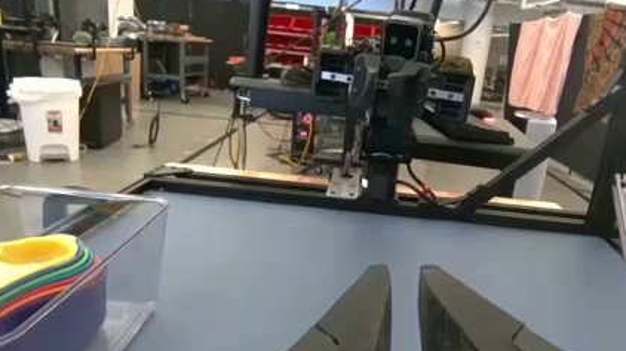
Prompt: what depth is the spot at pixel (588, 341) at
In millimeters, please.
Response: 432 mm.

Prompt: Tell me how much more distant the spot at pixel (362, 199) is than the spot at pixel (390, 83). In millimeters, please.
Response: 210 mm.

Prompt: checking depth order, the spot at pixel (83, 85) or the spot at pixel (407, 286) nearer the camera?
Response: The spot at pixel (407, 286).

